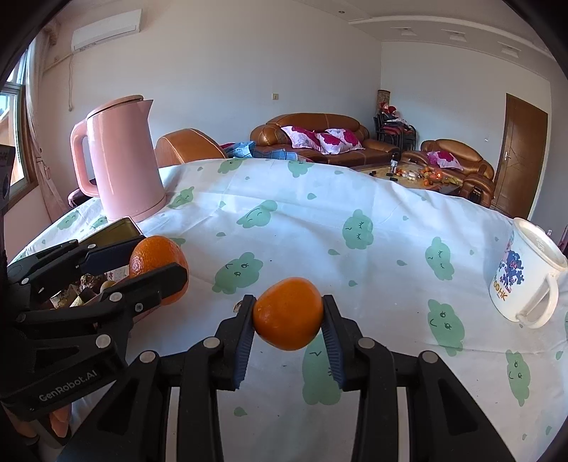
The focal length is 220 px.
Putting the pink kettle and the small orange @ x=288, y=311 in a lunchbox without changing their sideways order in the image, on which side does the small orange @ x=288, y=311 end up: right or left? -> right
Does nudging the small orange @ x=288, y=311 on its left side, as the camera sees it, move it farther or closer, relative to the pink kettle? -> farther
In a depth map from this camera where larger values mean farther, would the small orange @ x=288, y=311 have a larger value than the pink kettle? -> no
